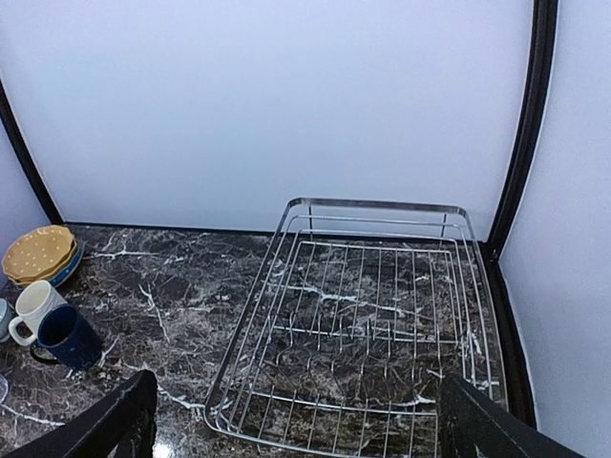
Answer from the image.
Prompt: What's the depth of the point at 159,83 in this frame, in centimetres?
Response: 53.7 cm

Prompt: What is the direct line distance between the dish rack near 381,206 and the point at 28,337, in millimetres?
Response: 773 mm

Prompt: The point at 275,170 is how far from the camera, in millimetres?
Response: 612 mm

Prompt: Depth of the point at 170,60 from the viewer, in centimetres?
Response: 50.6 cm

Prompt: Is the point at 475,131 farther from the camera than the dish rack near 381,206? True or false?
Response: false

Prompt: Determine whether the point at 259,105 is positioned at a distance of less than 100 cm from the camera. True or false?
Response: true

